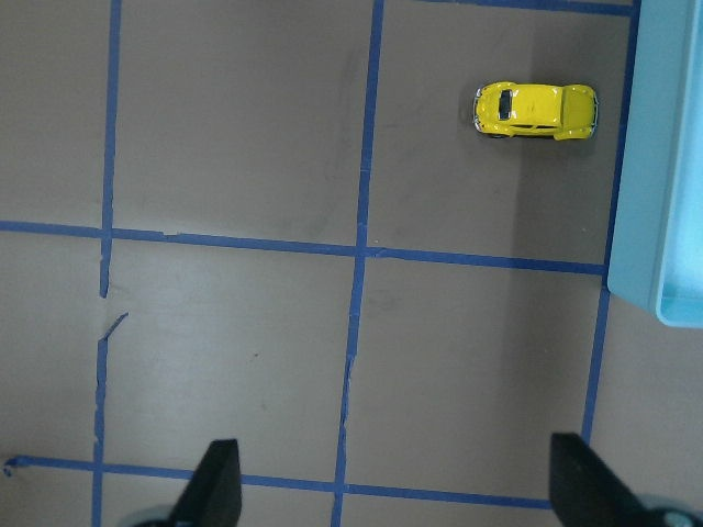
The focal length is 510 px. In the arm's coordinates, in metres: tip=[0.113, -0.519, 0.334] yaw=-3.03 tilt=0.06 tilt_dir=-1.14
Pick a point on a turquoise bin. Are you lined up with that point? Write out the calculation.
Turquoise bin: pixel (655, 273)
Going straight down, the gripper lands at: (374, 311)
Offset right in the image ~ 0.218 m
Offset up in the image ~ 0.039 m
Image right, in the arm's axes = (cos(yaw), sin(yaw)) = (cos(-3.03), sin(-3.03)) = (-0.994, -0.111)
Image up, in the arm's axes = (-sin(yaw), cos(yaw)) = (0.111, -0.994)
Move = offset right * image right + offset up * image up = 0.218 * (-0.994, -0.111) + 0.039 * (0.111, -0.994) = (-0.212, -0.063) m
New position = tip + move = (0.113, -0.519) + (-0.212, -0.063) = (-0.099, -0.582) m
Distance to move = sqrt((-0.212)**2 + (-0.063)**2) = 0.221 m
Lined up (within 0.02 m)? 0.221 >= 0.02, so no
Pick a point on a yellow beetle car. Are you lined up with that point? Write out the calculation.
Yellow beetle car: pixel (509, 109)
Going straight down, the gripper lands at: (374, 311)
Offset right in the image ~ 0.122 m
Offset up in the image ~ 0.185 m
Image right, in the arm's axes = (cos(yaw), sin(yaw)) = (cos(-3.03), sin(-3.03)) = (-0.994, -0.111)
Image up, in the arm's axes = (-sin(yaw), cos(yaw)) = (0.111, -0.994)
Move = offset right * image right + offset up * image up = 0.122 * (-0.994, -0.111) + 0.185 * (0.111, -0.994) = (-0.101, -0.197) m
New position = tip + move = (0.113, -0.519) + (-0.101, -0.197) = (0.012, -0.716) m
Distance to move = sqrt((-0.101)**2 + (-0.197)**2) = 0.221 m
Lined up (within 0.02 m)? 0.221 >= 0.02, so no
